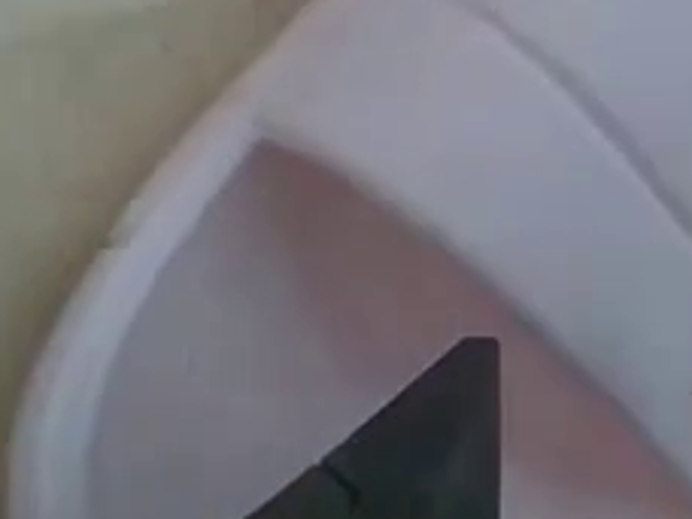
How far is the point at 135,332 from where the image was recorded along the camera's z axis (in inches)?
5.18

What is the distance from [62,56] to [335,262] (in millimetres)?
45

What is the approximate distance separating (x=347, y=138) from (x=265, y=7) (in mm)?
41

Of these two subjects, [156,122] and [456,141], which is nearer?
[456,141]

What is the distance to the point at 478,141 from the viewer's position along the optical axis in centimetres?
11.8

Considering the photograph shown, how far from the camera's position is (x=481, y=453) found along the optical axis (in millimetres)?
82

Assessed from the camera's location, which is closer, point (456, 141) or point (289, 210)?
point (456, 141)

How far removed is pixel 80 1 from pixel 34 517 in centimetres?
6.5

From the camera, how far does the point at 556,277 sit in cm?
12.0

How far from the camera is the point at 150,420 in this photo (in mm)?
134

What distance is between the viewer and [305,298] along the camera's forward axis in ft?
0.468

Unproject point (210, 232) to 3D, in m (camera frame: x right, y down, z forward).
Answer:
(-0.017, -0.004, 0.135)

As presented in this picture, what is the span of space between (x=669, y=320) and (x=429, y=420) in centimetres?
5.7

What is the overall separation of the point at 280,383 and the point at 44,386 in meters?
0.031

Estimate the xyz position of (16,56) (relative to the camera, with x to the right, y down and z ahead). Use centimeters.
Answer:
(-4.0, -2.6, 13.3)

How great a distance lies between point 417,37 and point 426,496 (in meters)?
0.069

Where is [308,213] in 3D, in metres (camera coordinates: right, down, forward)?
(-0.005, -0.006, 0.141)

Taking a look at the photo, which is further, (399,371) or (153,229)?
(399,371)

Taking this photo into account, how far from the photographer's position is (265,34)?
0.150m

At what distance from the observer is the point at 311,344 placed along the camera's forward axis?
144 millimetres

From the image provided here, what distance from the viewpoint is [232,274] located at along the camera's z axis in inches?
5.41
